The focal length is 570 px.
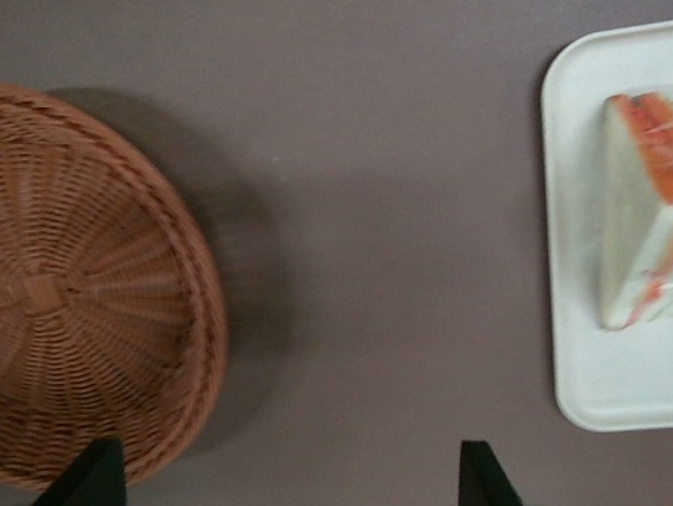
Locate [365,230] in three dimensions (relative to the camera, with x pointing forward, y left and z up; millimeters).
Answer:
(393, -20, 16)

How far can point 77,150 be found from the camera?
0.385m

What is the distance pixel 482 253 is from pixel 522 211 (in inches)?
1.51

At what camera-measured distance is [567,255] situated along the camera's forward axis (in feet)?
1.237

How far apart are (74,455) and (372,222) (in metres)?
0.287

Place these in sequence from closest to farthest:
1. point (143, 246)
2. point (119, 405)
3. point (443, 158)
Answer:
1. point (443, 158)
2. point (143, 246)
3. point (119, 405)

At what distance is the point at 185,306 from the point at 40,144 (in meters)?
0.147

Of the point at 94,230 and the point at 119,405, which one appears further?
the point at 119,405

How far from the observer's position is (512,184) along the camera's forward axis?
373mm

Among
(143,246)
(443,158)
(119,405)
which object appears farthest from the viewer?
(119,405)

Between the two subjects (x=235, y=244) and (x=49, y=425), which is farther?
(x=49, y=425)

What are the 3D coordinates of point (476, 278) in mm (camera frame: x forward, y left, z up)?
(393, -97, -18)

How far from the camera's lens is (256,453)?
1.485ft

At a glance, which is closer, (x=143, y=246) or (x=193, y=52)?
(x=193, y=52)

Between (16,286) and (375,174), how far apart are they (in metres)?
0.276

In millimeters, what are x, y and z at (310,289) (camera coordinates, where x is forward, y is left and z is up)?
(409, 18, -26)

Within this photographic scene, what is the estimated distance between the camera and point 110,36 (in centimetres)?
37.8

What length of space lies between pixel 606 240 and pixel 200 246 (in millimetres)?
258

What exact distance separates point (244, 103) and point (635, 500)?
0.406 metres

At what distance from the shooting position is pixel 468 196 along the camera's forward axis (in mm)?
378

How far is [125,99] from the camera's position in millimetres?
389

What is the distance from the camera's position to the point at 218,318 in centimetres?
36.1

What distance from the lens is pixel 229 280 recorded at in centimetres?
41.4
